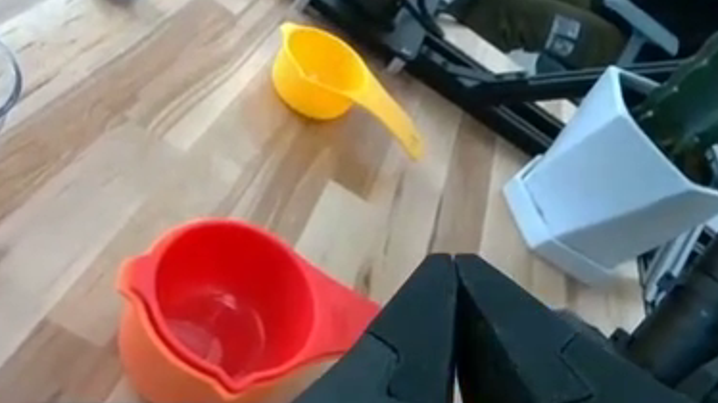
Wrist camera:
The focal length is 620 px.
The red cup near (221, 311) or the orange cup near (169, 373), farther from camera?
The red cup.

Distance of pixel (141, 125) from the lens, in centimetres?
39.5 centimetres.

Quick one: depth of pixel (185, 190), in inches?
15.0 inches.

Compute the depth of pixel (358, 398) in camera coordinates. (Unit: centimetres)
6.0 centimetres.

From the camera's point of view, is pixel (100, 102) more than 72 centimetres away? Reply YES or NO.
NO.

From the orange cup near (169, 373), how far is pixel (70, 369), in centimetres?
5.6 centimetres.

